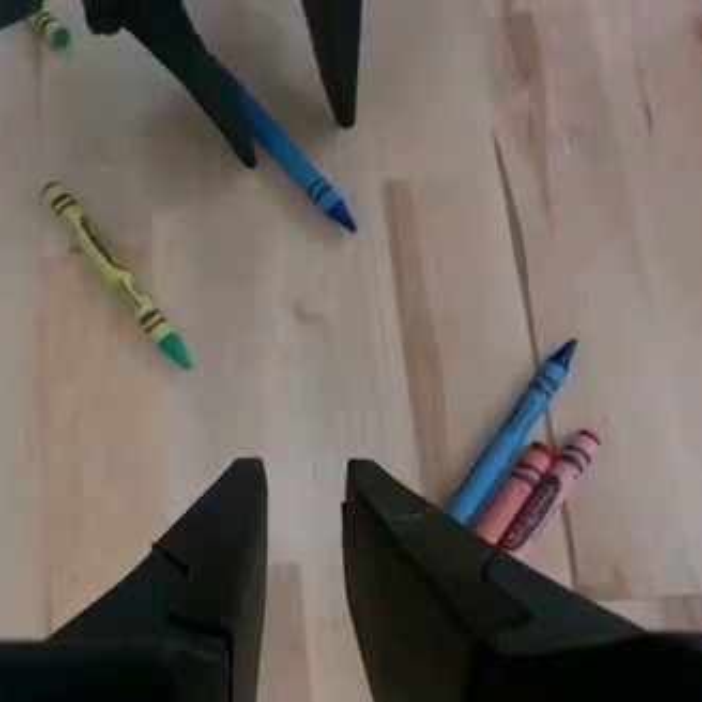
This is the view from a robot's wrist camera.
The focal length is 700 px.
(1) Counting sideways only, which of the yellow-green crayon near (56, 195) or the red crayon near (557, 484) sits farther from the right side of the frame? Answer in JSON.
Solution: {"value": "the yellow-green crayon"}
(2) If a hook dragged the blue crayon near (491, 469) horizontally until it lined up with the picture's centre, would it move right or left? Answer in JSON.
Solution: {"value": "left"}
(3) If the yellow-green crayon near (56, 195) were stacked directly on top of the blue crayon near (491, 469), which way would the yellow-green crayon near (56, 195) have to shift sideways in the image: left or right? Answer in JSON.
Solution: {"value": "right"}
